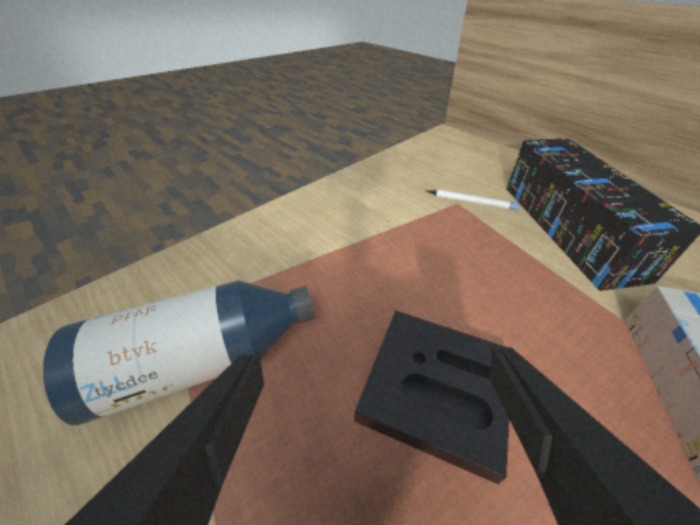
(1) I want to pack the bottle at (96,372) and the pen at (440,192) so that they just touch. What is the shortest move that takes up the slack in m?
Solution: 0.259
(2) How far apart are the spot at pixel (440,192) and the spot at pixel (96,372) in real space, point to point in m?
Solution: 0.406
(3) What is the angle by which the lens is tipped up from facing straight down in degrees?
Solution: 45
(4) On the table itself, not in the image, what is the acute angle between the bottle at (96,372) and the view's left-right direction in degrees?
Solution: 21
